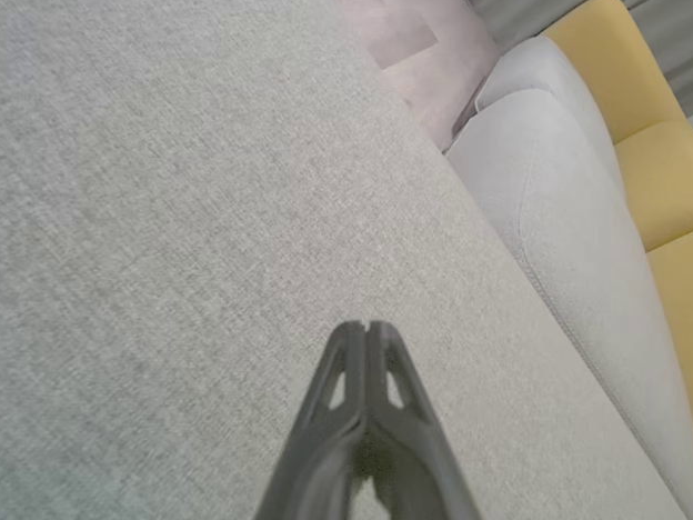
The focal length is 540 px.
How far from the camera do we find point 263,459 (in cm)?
15.3

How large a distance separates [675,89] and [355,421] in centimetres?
382.2

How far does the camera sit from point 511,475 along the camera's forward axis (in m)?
0.240

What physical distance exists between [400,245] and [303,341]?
0.313 feet

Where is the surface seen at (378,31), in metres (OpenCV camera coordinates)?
(0.097, -0.692, 1.695)

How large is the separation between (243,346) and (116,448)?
0.049 meters

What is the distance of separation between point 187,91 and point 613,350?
626mm

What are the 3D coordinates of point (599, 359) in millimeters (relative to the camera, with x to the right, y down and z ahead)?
(304, 120, 640)

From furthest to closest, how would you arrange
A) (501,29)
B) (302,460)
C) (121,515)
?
(501,29) → (121,515) → (302,460)

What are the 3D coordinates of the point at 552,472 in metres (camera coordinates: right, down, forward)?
(0.106, 0.110, 0.271)

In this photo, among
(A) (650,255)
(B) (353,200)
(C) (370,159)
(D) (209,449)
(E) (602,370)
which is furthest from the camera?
(A) (650,255)

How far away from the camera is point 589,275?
696 millimetres

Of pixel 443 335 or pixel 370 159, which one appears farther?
pixel 370 159

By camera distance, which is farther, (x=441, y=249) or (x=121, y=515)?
(x=441, y=249)

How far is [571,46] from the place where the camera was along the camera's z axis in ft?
8.272

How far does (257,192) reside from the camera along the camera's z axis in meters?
0.202

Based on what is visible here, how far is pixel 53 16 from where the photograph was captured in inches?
6.85

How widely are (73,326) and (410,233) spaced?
6.99 inches

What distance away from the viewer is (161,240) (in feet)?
0.532

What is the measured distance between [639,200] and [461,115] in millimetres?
693

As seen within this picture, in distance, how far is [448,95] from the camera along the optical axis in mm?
1976

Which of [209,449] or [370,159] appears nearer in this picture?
[209,449]

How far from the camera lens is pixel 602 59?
8.161ft
